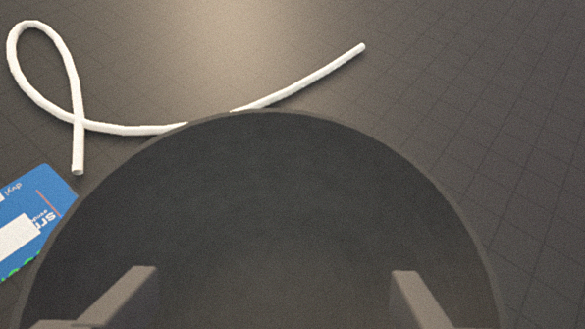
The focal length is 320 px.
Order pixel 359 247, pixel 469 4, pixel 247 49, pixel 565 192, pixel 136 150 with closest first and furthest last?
pixel 136 150
pixel 359 247
pixel 565 192
pixel 247 49
pixel 469 4

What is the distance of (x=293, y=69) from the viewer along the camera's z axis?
26.9cm

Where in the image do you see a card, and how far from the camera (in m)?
(22,221), 0.181 m

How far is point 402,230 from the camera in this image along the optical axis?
0.162 meters

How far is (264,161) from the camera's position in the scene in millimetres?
184

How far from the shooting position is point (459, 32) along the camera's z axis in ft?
1.028

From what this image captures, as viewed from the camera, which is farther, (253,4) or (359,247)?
(253,4)

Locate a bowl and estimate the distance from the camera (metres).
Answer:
[265,236], 0.178 metres

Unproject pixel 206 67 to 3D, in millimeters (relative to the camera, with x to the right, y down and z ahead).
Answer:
(-70, -79, 266)

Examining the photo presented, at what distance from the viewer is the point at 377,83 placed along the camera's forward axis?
26.3 centimetres

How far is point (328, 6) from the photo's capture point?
13.01 inches

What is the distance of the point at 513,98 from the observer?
0.854 ft

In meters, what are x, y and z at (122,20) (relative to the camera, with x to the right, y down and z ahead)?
(-0.155, -0.132, 0.299)

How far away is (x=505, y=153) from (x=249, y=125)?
18.1cm

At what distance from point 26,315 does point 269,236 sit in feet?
0.338

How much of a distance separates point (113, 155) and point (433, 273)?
0.199 meters

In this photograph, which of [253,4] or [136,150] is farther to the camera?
[253,4]

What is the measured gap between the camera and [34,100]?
22.9cm

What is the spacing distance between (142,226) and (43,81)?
0.564ft
